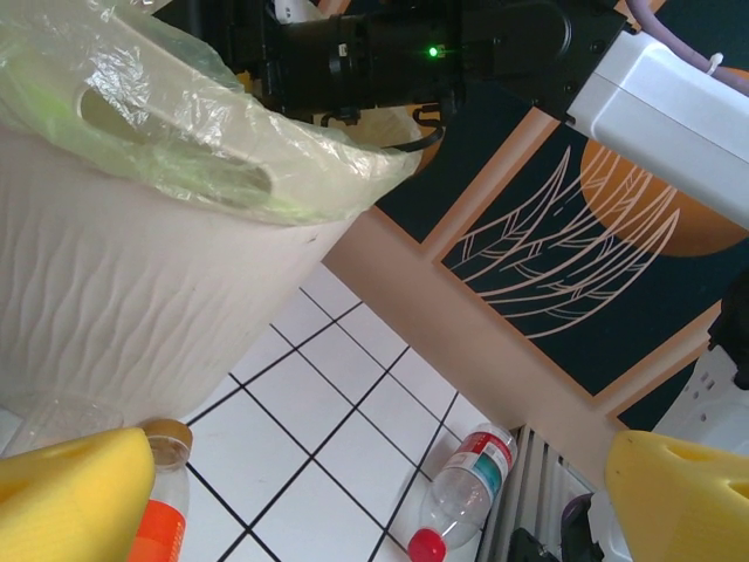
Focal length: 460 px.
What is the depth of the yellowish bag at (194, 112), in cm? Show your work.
True size ≈ 6.3 cm
Edge pixels: (157, 189), (220, 58)
Apparent size = √((220 - 157)² + (189 - 58)²) = 145 px
Distance from the camera = focal length × true size / apparent size = 460 × 6.3 / 145 = 20.0 cm
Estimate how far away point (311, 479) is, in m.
0.441
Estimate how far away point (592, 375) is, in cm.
68.6
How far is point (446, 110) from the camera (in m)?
0.292
